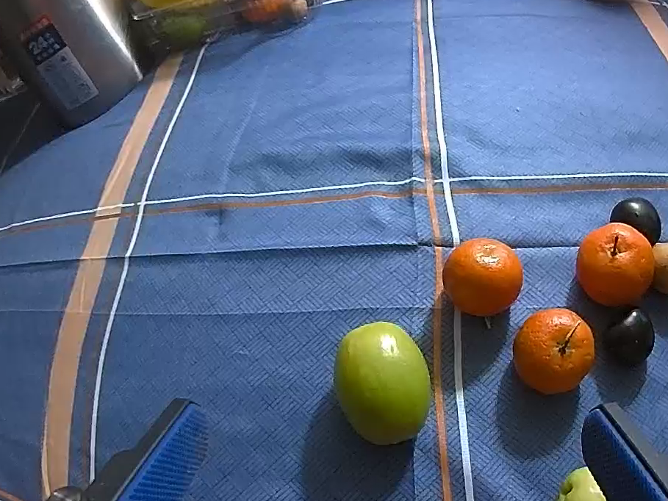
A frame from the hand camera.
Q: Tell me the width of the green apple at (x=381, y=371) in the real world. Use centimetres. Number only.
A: 3.8
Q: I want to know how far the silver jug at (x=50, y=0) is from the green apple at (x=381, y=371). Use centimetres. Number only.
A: 37.4
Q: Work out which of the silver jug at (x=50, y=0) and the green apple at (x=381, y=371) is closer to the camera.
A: green apple
